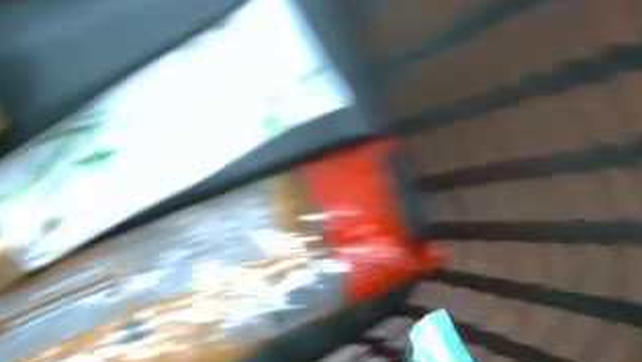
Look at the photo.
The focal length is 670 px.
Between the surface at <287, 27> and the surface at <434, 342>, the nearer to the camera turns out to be the surface at <434, 342>.
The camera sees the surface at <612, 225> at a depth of 10 inches.
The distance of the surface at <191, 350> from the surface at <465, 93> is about 7 inches.
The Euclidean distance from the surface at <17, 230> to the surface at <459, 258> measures 9 inches.
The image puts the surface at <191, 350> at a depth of 13 inches.
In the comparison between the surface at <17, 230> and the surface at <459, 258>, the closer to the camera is the surface at <17, 230>.
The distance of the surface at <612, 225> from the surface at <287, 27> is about 8 inches.
